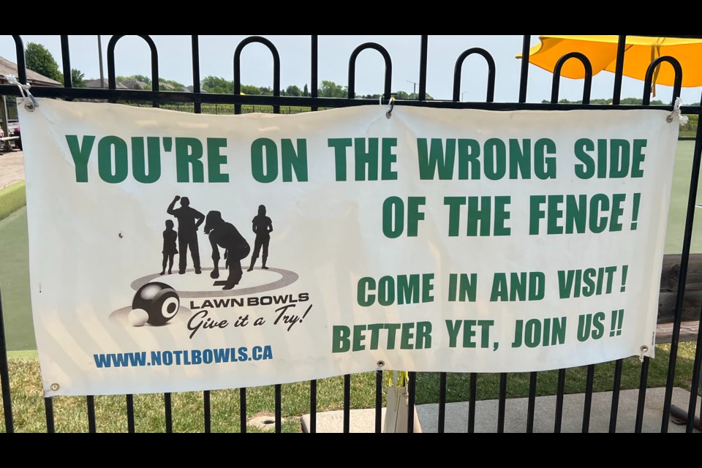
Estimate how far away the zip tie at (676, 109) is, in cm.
224.6
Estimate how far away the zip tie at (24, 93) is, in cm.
183.0
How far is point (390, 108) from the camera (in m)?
2.03
